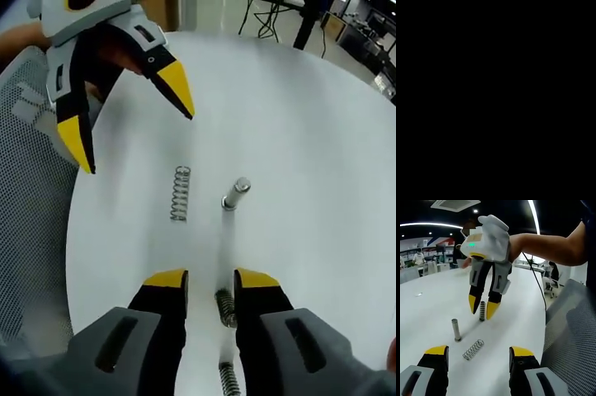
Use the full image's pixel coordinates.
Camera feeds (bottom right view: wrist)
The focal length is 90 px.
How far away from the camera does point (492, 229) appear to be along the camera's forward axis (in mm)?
110

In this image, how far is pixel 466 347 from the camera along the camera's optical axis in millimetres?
170

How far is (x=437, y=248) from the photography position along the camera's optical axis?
2953 mm

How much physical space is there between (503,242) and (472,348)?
0.20m

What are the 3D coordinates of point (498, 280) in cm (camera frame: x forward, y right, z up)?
(18.2, 0.1, 3.4)

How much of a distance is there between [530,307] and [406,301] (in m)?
0.58

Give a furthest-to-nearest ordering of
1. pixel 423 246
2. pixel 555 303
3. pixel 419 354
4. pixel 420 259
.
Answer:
pixel 423 246 > pixel 420 259 > pixel 555 303 > pixel 419 354

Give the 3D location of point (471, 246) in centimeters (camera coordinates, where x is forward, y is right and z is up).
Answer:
(11.7, -3.4, 7.5)

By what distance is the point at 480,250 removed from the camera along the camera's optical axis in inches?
4.67

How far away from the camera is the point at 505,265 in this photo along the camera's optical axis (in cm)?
17.2

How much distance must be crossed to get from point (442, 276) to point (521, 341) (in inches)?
34.16

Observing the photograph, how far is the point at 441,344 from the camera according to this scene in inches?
6.32

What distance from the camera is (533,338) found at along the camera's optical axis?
0.716ft

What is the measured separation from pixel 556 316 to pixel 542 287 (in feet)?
1.36

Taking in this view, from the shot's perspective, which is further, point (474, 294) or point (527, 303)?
point (527, 303)

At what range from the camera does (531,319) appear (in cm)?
29.4

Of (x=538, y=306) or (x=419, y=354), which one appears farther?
(x=538, y=306)
